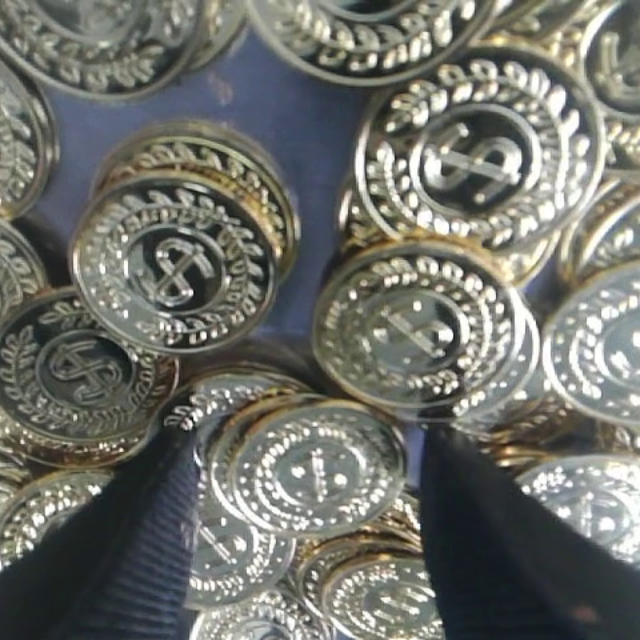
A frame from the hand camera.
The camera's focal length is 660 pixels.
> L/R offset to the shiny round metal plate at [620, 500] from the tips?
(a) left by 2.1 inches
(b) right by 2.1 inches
b
